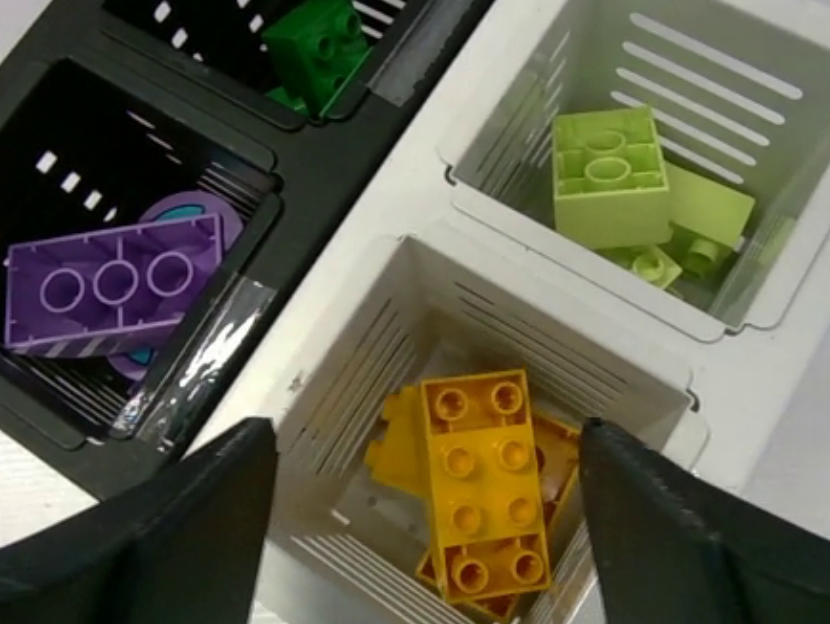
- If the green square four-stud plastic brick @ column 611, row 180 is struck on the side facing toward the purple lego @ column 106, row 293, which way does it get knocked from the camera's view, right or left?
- right
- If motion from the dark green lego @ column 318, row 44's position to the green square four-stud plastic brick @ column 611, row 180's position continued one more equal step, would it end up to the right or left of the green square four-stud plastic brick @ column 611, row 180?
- right
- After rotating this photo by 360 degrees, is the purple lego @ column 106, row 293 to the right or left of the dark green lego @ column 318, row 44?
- left
